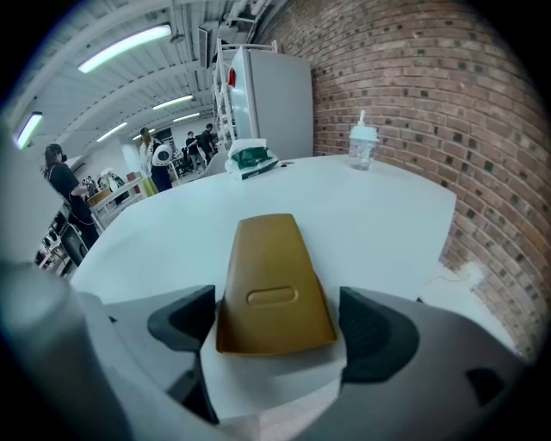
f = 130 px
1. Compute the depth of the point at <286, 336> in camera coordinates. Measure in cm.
6.1 cm.
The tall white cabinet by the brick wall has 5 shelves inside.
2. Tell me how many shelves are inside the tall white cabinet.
5 shelves
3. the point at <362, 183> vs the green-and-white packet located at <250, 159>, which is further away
The green-and-white packet located at <250, 159>.
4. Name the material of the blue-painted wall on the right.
The wall on the right isn't painted blue; it is reddish-brown brick.
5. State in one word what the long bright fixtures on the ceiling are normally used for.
Lighting
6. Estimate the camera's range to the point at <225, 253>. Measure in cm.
16.4 cm.
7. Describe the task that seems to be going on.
A gripper seems to be picking up or placing a mustard-brown plastic object on a white table.
